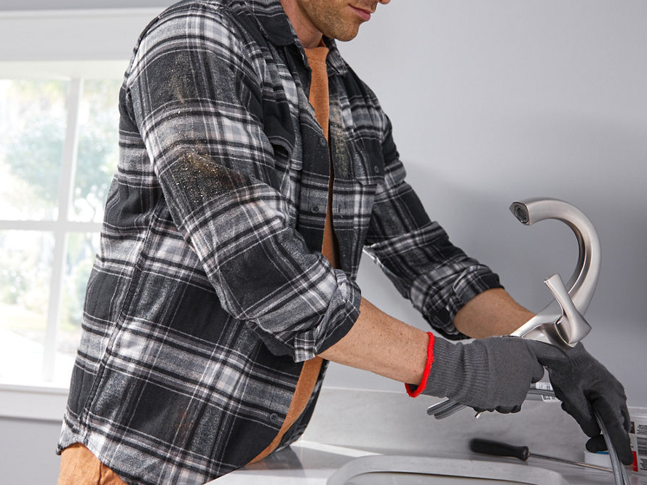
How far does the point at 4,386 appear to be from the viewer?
242 centimetres

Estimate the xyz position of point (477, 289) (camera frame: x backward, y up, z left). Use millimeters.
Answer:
(-1245, -73, -237)

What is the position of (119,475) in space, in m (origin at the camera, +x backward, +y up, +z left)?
(-0.94, -0.27, 0.24)

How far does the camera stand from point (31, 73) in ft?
8.68

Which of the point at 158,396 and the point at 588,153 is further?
the point at 588,153

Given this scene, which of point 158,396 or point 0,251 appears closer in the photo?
point 158,396

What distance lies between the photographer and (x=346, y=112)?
1185 mm

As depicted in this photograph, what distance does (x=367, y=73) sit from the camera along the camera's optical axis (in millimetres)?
1472

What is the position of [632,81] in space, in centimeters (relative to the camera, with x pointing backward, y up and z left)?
(-139, 28, -54)

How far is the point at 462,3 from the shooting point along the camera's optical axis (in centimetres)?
146

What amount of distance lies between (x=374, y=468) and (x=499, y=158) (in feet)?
1.96

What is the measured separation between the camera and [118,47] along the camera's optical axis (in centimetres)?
250

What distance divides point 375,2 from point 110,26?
1621 millimetres

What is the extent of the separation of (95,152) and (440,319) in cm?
175

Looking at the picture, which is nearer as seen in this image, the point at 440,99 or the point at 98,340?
the point at 98,340

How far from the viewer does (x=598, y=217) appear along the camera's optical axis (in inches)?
54.1

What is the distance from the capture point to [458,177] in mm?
1431

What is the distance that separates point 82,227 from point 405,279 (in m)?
1.60

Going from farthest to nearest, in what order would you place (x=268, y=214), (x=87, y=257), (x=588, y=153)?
1. (x=87, y=257)
2. (x=588, y=153)
3. (x=268, y=214)

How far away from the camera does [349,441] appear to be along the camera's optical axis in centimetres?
133

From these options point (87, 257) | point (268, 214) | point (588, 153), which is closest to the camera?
point (268, 214)

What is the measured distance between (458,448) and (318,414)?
0.24 meters

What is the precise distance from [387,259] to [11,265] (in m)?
1.81
